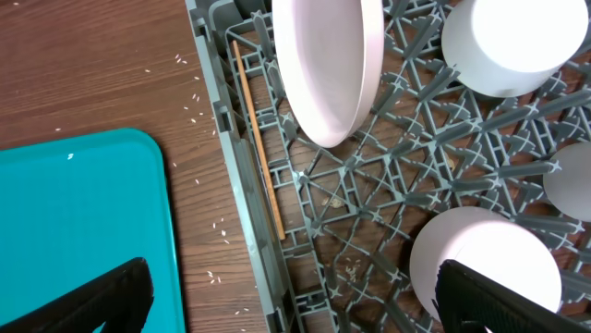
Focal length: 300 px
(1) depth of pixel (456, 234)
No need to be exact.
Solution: around 25 centimetres
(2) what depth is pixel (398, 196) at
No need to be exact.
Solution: around 33 centimetres
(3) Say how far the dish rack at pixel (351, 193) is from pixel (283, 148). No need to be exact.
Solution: around 9 centimetres
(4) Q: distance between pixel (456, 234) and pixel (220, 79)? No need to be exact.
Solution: around 26 centimetres
